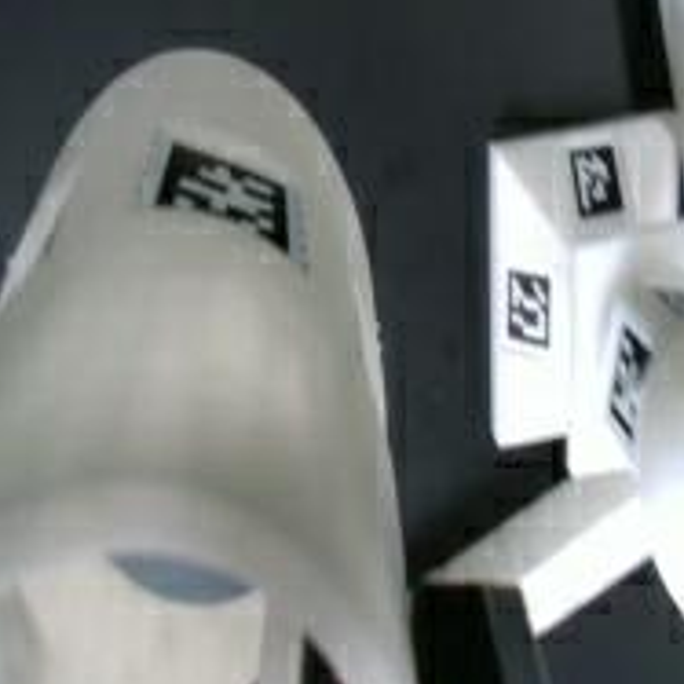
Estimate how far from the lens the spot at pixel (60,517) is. 2.5 inches
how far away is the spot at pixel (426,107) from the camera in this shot 10.5 inches
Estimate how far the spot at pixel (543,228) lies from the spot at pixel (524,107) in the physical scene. 1.3 inches
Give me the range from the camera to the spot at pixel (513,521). 11.9 inches
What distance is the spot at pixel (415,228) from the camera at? 10.9 inches
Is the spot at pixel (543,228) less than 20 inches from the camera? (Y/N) Y
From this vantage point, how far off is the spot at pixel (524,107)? 10.5 inches
